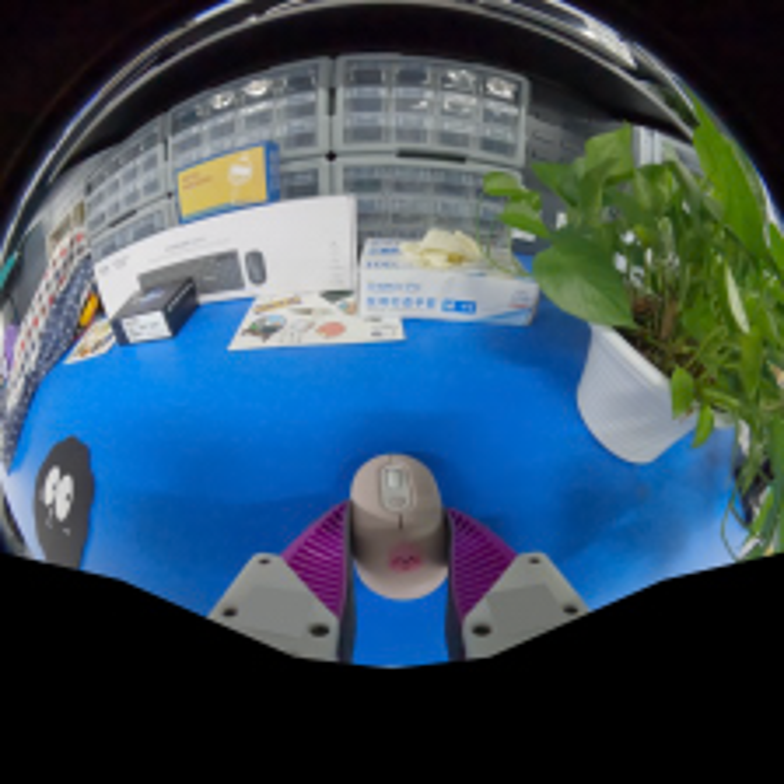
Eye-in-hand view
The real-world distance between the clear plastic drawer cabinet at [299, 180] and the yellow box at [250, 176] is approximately 8.5 centimetres.
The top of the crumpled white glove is 10.4 centimetres above the table.
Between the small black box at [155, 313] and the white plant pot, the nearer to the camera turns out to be the white plant pot.
